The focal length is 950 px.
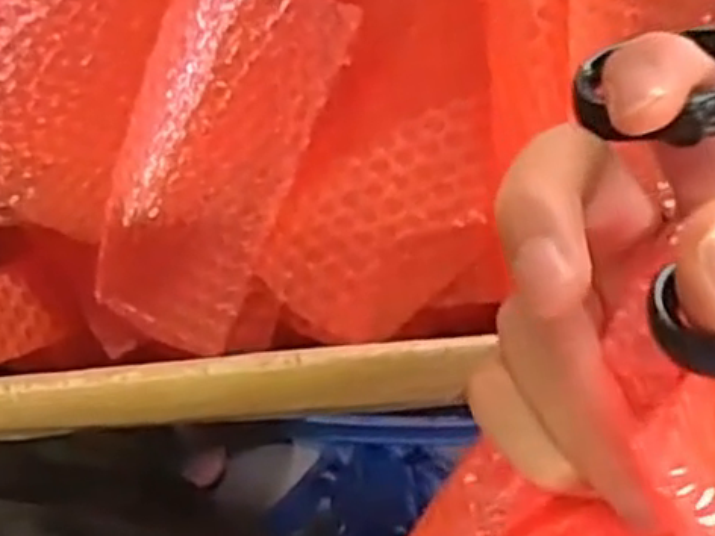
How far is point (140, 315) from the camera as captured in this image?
0.414 meters

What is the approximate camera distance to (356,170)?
392 mm

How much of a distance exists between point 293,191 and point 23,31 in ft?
0.497

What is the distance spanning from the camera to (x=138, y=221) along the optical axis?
0.416 meters

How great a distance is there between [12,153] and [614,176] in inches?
11.68

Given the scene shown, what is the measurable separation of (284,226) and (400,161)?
0.055 meters

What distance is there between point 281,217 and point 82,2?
0.482 ft

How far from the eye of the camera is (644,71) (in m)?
0.202

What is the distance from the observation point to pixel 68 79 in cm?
43.6

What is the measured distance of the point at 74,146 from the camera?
42.9cm

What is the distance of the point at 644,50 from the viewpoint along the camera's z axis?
0.206 metres

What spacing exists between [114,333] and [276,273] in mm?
86

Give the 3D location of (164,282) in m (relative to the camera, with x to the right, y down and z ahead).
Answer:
(-0.086, 0.006, 0.415)

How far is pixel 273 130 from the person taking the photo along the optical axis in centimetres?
40.9

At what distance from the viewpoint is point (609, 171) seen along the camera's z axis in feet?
0.741

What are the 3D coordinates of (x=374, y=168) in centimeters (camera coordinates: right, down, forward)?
(0.6, -4.0, 39.0)

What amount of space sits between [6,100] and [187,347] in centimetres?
14.3

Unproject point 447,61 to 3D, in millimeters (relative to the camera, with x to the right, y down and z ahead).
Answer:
(36, -84, 394)
